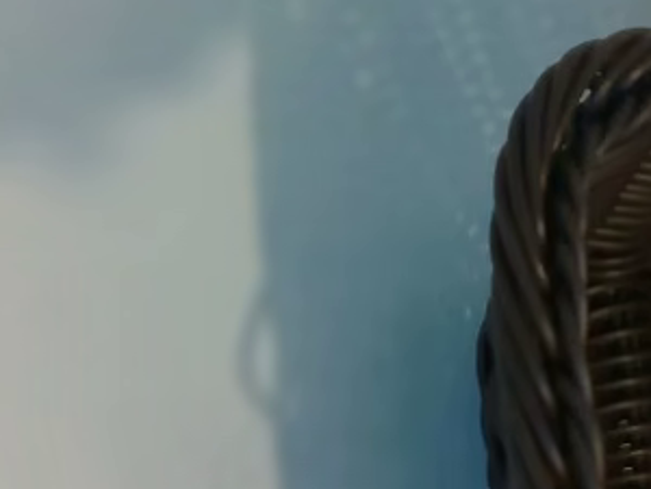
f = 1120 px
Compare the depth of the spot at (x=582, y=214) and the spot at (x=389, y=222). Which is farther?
The spot at (x=389, y=222).
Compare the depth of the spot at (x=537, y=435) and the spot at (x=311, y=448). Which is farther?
The spot at (x=311, y=448).
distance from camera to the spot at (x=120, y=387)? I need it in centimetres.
36.5 centimeters.
